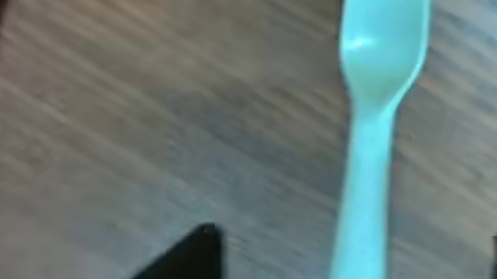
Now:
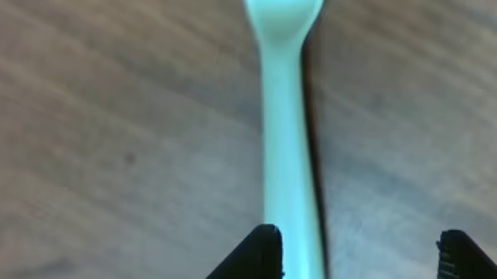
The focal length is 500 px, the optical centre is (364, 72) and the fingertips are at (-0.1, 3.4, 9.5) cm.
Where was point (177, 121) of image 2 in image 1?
[260, 196]
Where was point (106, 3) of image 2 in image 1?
[202, 71]
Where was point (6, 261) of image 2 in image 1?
out of view
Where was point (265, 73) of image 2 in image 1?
[354, 128]
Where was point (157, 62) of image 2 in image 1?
[248, 132]
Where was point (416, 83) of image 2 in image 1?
out of view
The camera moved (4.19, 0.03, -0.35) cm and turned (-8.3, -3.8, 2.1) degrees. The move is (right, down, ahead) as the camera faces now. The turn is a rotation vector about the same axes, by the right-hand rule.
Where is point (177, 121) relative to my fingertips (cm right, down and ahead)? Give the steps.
Same point in image 1: (260, 196)
Lens distortion: small
Corrected for the turn = (260, 196) rotated by (8.3, 3.8, -2.1) degrees = (299, 123)
Parallax in x = 299 - 177 = 122 px
Pixels from centre = 299 - 364 = -65 px
Depth = (focal length * move right - pixels from centre * move ahead) / parallax = (500 * 4.19 - (-65) * (-0.35)) / 122 = (2095 - 22.75) / 122 = 2072.25 / 122 = 17.0 cm
Right of the camera = (x - centre x) * depth / focal length = (177 - 364) * 17.0 / 500 = -6.4 cm
Down from the camera = (y - centre y) * depth / focal length = (121 - 72) * 17.0 / 500 = 1.7 cm
From the fingertips = (right, down, depth) - fingertips = (-6.4, 1.7, 17.0) - (-0.1, 3.4, 9.5) = (-6.3, -1.7, 7.5) cm
Would the fingertips close on that exact spot? no
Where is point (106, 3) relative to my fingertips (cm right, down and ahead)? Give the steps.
Same point in image 1: (202, 71)
Lens distortion: small
Corrected for the turn = (202, 71) rotated by (8.3, 3.8, -2.1) degrees = (235, 4)
Parallax in x = 235 - 106 = 129 px
Pixels from centre = 235 - 364 = -129 px
Depth = (focal length * move right - pixels from centre * move ahead) / parallax = (500 * 4.19 - (-129) * (-0.35)) / 129 = (2095 - 45.15) / 129 = 2049.85 / 129 = 15.9 cm
Right of the camera = (x - centre x) * depth / focal length = (106 - 364) * 15.9 / 500 = -8.2 cm
Down from the camera = (y - centre y) * depth / focal length = (3 - 72) * 15.9 / 500 = -2.2 cm
From the fingertips = (right, down, depth) - fingertips = (-8.2, -2.2, 15.9) - (-0.1, 3.4, 9.5) = (-8.1, -5.6, 6.4) cm
Would the fingertips close on that exact spot? no
